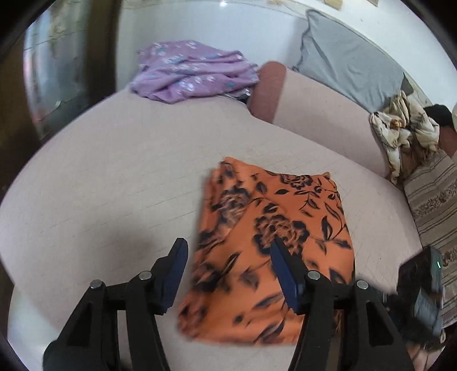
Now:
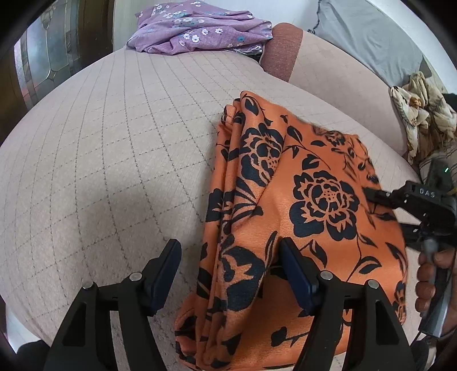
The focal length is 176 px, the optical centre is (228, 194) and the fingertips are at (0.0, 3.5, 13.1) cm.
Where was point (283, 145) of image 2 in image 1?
[248, 199]
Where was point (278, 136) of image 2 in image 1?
[245, 193]
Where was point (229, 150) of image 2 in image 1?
[211, 205]
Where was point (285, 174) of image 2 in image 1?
[247, 218]
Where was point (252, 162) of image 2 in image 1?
[224, 214]
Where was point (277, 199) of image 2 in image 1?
[238, 236]
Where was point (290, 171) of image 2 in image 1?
[252, 216]
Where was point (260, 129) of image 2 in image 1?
[232, 190]
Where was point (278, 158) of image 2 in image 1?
[243, 209]
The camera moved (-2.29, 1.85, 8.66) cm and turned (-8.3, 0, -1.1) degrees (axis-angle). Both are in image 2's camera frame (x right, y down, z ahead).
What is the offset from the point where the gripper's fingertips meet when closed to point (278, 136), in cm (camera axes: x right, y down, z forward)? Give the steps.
Same point in image 1: (245, 193)
Lens distortion: too large to triangulate
Depth ≈ 15.1 cm
Right of the camera ≈ 4.6 cm
Down from the camera ≈ -5.4 cm
Offset = (right, down, depth) − fingertips = (4.6, -5.4, 15.1) − (0.0, 3.5, 13.1) = (4.6, -8.9, 2.0) cm
Is that point where the fingertips would close? no
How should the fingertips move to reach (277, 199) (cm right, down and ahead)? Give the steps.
Same point in image 1: (238, 236)
Lens distortion: small
Without the rotation = (238, 236) rotated by (8.3, 0, 1.1) degrees = (237, 210)
Parallax in x = 237 − 277 = -40 px
Pixels from centre = 237 − 228 = 9 px
Depth = (focal length × move right − pixels from centre × move ahead) / parallax = (176 × (-2.29) − 9 × 8.66) / (-40) = (-403.04 − 77.94) / (-40) = -480.98 / (-40) = 12.0 cm
Right of the camera = (x − centre x) × depth / focal length = (277 − 228) × 12.0 / 176 = 3.3 cm
Down from the camera = (y − centre y) × depth / focal length = (199 − 194) × 12.0 / 176 = 0.3 cm
Offset = (right, down, depth) − fingertips = (3.3, 0.3, 12.0) − (0.0, 3.5, 13.1) = (3.3, -3.2, -1.1) cm
Is that point where the fingertips would close? no
